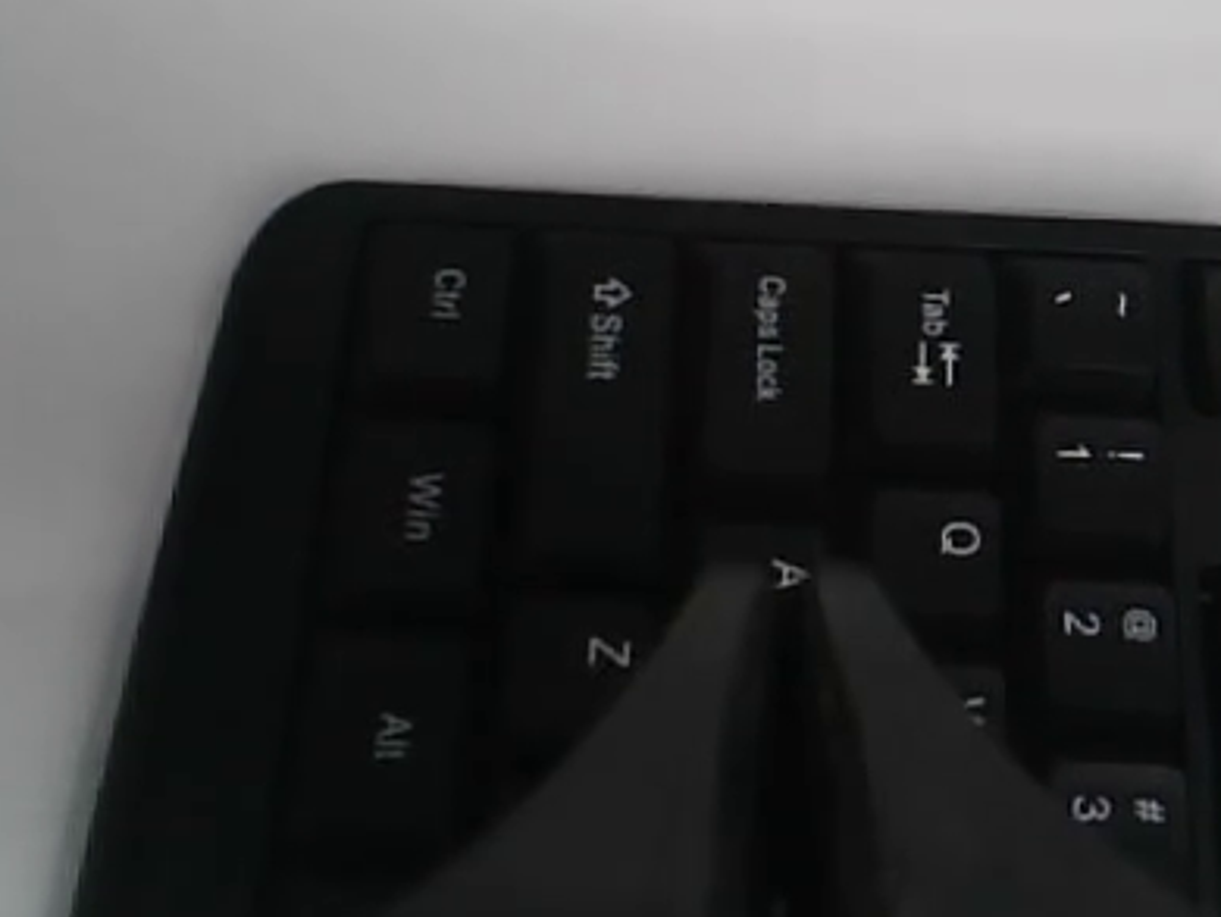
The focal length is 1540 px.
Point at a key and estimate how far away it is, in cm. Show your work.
Location: (612, 289)
Edge pixels: (593, 569), (607, 235)
Size in the image = √((607 − 593)² + (569 − 235)²) = 334 px
Real size ≈ 3.9 cm
Distance from the camera = focal length × real size ÷ size in the image = 1540 × 3.9 ÷ 334 = 18.0 cm
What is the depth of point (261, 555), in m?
0.17
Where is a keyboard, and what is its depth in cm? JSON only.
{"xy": [1112, 449], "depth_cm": 17.4}
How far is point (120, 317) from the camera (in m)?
0.19
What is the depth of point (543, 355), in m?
0.17
